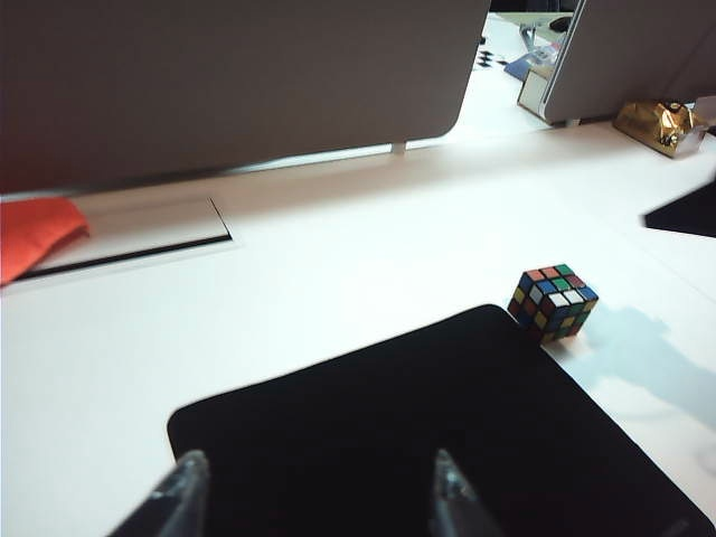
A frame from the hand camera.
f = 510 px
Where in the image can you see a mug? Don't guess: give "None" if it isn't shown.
None
How far from the camera would you say the cube is? Don't guess: give "None" if it isn't shown.
~51.3 centimeters
